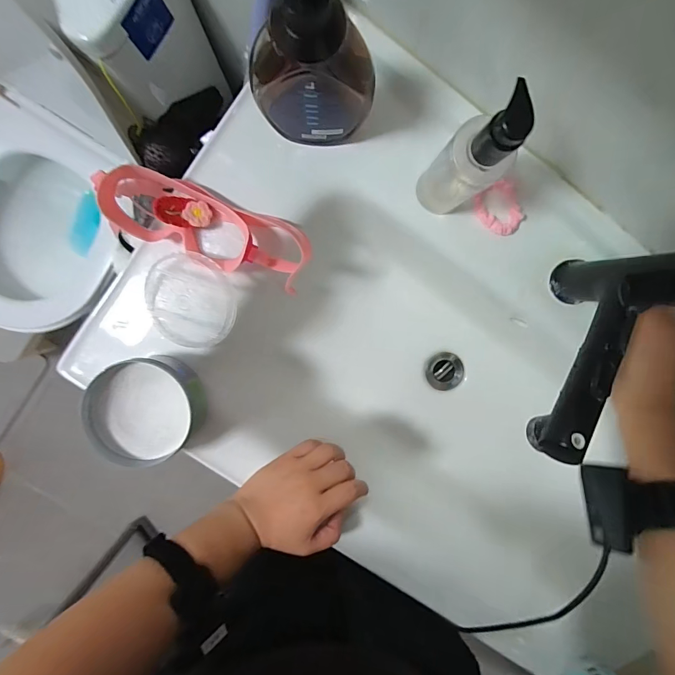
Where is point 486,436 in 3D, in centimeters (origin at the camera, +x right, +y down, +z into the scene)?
(22.7, 15.1, 57.9)

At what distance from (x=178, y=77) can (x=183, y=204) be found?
1.624ft

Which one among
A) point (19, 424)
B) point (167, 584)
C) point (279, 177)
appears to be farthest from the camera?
point (19, 424)

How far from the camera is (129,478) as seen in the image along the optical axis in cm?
129.9

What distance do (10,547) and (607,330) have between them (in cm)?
164.3

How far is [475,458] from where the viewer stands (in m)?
0.582

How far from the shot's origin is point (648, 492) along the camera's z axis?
12.55 inches

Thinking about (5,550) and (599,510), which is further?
(5,550)

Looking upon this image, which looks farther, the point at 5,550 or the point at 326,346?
the point at 5,550

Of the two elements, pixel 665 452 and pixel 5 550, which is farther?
pixel 5 550

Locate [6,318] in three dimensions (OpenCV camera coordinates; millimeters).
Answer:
(-800, -46, 953)

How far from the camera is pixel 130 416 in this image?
15.81 inches

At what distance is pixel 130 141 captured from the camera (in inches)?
27.38

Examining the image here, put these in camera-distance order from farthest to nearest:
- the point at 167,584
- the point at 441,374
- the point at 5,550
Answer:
the point at 5,550 > the point at 441,374 > the point at 167,584

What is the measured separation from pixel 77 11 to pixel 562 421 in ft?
2.317

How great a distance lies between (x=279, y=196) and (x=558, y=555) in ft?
1.931

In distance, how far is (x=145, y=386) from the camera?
39.4 centimetres

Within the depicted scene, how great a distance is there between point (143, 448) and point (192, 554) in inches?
4.51

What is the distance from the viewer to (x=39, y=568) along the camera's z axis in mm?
1205

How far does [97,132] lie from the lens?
0.798 meters

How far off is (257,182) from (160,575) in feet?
1.308

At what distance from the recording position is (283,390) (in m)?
0.575

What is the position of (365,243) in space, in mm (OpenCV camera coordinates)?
(39, -130, 529)
